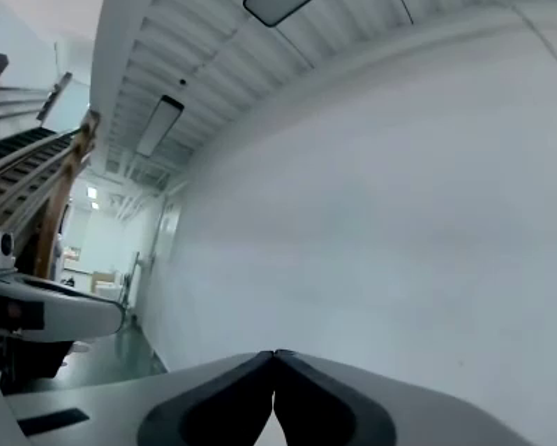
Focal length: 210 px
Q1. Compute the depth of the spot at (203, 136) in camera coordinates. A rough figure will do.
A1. Approx. 2.4 m.

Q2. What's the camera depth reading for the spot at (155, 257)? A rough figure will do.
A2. Approx. 2.6 m.

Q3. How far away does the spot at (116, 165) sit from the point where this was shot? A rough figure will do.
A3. Approx. 3.1 m.

